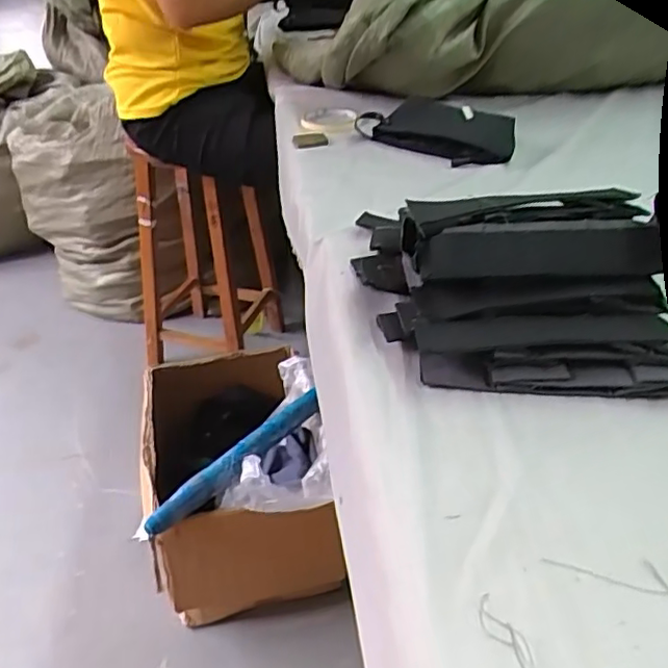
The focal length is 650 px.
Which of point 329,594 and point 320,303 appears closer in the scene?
point 320,303

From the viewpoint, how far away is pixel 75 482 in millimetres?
1386

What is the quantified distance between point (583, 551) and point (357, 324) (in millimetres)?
251

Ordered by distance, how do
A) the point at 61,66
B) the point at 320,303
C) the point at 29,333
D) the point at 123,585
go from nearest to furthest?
the point at 320,303 → the point at 123,585 → the point at 29,333 → the point at 61,66

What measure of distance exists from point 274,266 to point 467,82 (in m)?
0.852

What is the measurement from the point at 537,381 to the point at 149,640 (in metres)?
0.896

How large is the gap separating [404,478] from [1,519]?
1.198 m

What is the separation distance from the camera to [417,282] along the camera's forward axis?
0.510 meters

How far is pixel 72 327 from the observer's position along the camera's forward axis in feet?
5.907

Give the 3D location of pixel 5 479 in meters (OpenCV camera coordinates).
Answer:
(-0.716, 0.316, 1.411)

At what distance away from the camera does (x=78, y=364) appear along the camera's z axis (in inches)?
66.74

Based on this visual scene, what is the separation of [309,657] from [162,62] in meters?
1.073

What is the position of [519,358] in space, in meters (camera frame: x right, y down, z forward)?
(0.132, 0.017, 0.461)

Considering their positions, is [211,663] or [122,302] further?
[122,302]

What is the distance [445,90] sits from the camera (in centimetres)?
106.5

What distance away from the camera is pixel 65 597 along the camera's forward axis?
3.731 ft

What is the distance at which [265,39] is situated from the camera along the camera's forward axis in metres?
1.747

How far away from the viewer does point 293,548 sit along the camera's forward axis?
98.7cm

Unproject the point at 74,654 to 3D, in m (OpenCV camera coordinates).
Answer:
(-0.428, 0.529, 1.066)

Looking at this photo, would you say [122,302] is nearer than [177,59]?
No

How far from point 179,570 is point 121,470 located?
1.512ft

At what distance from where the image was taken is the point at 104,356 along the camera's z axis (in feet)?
5.615

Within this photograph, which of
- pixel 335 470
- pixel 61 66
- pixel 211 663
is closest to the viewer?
pixel 335 470
